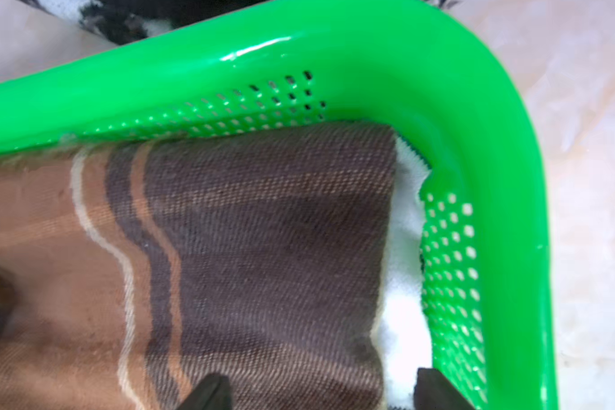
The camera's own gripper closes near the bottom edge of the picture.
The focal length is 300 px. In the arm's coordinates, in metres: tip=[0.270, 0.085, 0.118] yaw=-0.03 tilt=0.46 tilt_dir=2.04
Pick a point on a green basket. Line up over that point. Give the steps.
Green basket: at (329, 54)
Spot straight below the gripper: (340, 336)
Gap right in the image ≈ -0.001 m
Gap up in the image ≈ 0.106 m
Image right, in the arm's axes = (cos(yaw), sin(yaw)) = (cos(-0.03), sin(-0.03)) = (1.000, -0.030)
Image up, in the arm's axes = (-sin(yaw), cos(yaw)) = (0.030, 1.000)
Move = gap right × image right + gap up × image up = -0.001 × (1.000, -0.030) + 0.106 × (0.030, 1.000) = (0.002, 0.106) m
Target = tip + move = (0.270, 0.085) + (0.002, 0.106) = (0.272, 0.191) m
Distance to move = √(0.002² + 0.106²) = 0.106 m
Lined up to begin with (within 0.02 m)? 0.106 ≥ 0.02, so no
